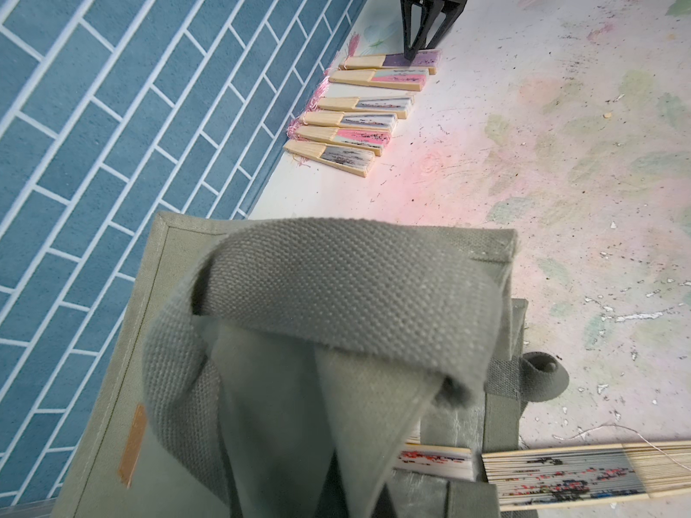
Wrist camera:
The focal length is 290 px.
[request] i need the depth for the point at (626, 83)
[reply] Around 33.3 centimetres.
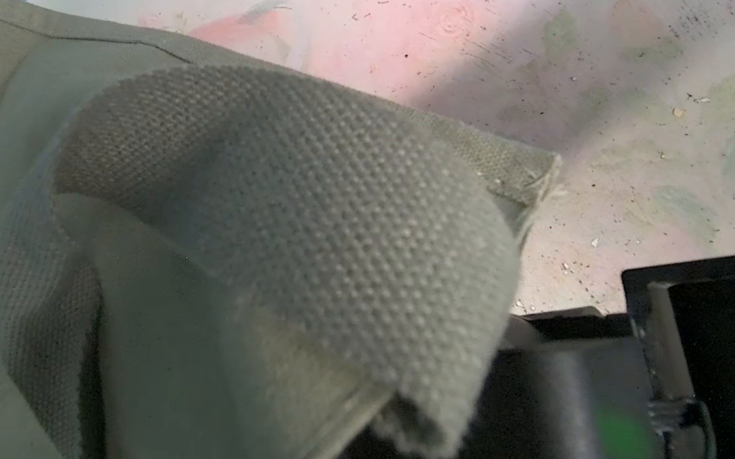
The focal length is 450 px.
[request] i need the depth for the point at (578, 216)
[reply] Around 41.1 centimetres.
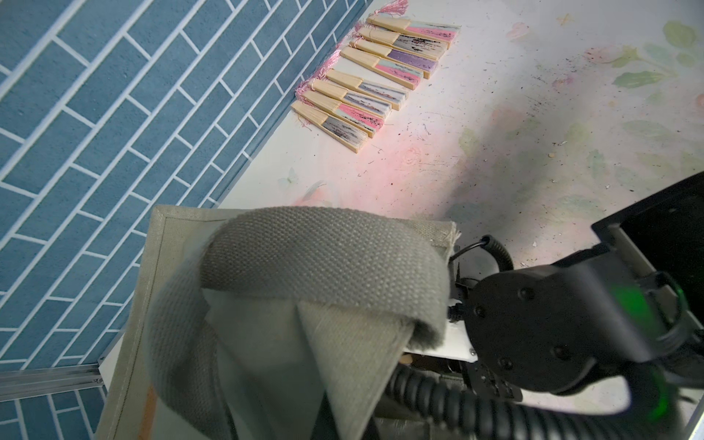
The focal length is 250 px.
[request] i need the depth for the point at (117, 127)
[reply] Around 37.9 centimetres.
